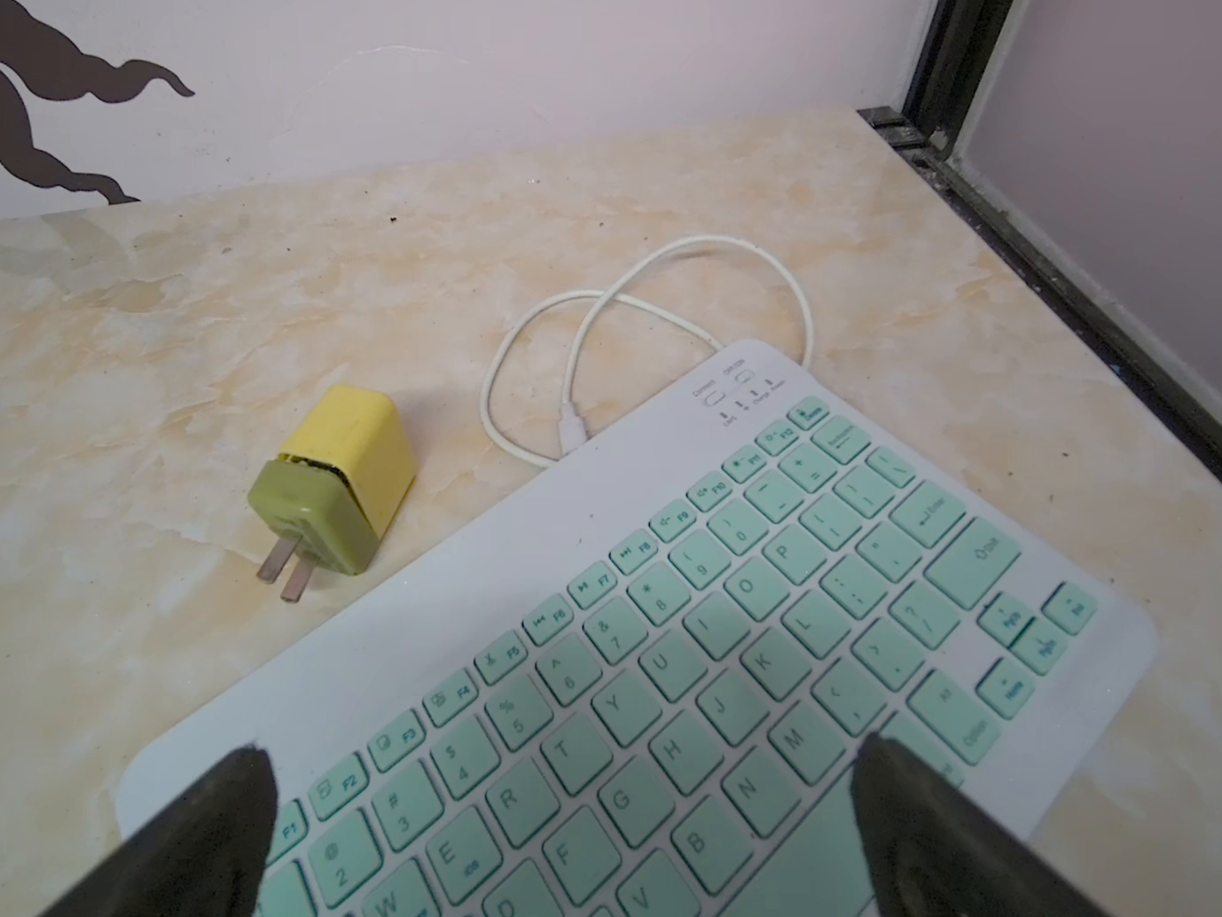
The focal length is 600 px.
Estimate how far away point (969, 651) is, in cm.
17.2
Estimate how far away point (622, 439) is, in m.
0.234
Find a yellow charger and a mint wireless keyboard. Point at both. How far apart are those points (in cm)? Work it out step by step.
Yellow charger: pixel (330, 489), depth ~ 18.2 cm
Mint wireless keyboard: pixel (567, 730), depth ~ 16.8 cm
Gap across the image ~ 9.5 cm
Depth gap = 18.2 - 16.8 = 1.4 cm
Total distance = sqrt(gap across the image**2 + depth gap**2) = sqrt(9.5**2 + 1.4**2) = 9.6 cm
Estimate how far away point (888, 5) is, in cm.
38.9
